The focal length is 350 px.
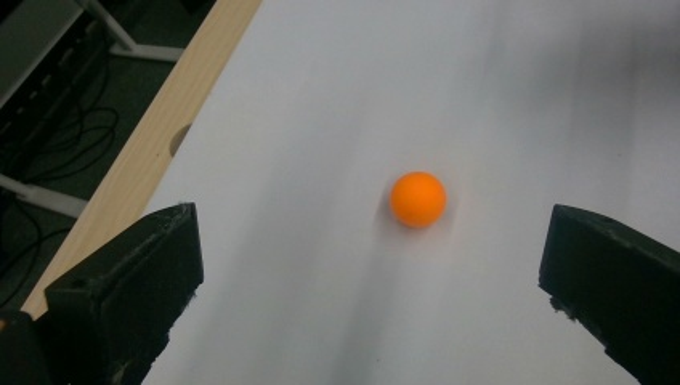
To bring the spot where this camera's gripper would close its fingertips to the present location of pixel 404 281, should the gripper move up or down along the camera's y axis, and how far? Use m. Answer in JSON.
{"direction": "down", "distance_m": 0.057}

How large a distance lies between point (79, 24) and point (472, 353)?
2.238 metres

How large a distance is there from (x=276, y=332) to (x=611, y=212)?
255 mm

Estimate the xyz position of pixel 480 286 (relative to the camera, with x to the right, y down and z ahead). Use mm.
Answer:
(97, 65, 241)

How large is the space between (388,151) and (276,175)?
103mm

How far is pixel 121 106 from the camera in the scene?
146.0 cm

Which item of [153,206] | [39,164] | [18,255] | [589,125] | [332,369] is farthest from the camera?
[39,164]

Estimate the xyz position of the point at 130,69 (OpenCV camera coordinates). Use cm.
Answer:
(-94.2, -55.3, 155.4)

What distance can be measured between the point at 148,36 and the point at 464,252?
1881 millimetres

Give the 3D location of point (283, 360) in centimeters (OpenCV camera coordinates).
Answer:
(-4.1, 11.9, 24.7)

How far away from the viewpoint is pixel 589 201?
25.0cm

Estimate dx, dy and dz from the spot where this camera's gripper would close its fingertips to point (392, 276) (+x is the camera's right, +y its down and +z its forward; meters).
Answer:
(0.029, 0.054, 0.143)

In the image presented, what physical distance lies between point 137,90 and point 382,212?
157.5cm

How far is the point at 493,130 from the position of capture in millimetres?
290

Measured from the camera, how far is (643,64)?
0.939 feet

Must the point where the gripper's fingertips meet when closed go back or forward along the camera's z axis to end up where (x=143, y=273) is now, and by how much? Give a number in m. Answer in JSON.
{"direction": "back", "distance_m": 0.050}

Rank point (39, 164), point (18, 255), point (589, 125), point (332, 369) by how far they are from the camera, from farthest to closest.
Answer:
point (39, 164)
point (18, 255)
point (589, 125)
point (332, 369)

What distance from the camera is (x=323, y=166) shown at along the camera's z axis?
310mm

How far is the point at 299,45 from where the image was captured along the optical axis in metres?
0.382

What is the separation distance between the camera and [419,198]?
0.238 meters

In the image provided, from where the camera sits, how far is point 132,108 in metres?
1.443

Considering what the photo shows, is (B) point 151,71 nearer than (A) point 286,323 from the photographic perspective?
No

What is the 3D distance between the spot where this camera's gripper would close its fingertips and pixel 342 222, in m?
0.170

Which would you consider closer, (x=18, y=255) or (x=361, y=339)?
(x=361, y=339)

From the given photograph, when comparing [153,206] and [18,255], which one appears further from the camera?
[18,255]

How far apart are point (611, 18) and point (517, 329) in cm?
29.1

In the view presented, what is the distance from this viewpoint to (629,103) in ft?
0.901
